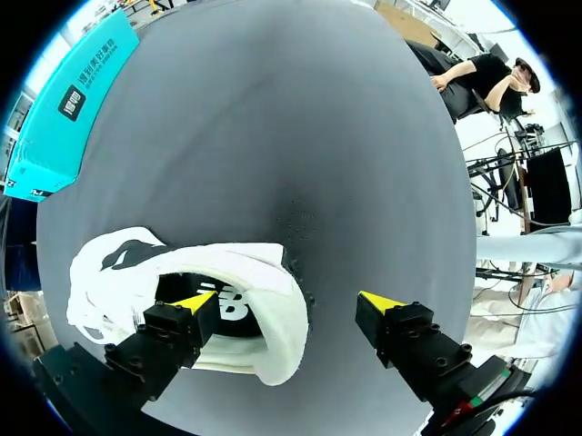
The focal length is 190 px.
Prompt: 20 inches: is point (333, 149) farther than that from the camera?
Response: no

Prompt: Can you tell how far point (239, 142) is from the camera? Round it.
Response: 7 inches

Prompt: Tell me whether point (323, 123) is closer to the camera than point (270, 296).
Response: no

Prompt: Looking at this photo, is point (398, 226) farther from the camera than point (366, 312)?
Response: yes

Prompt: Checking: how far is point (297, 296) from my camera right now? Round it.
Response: 4 inches

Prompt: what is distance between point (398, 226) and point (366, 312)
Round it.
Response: 6 inches

